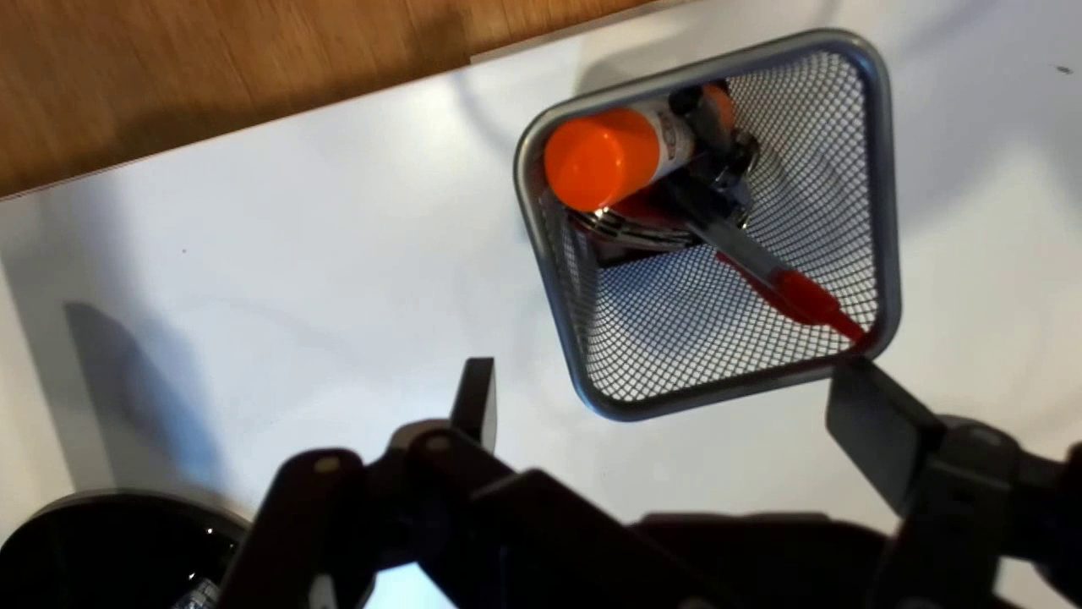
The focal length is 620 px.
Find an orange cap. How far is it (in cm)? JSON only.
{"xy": [603, 149], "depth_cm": 17.0}
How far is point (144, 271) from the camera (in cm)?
29.5
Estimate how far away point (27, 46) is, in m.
0.958
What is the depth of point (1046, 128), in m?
0.267
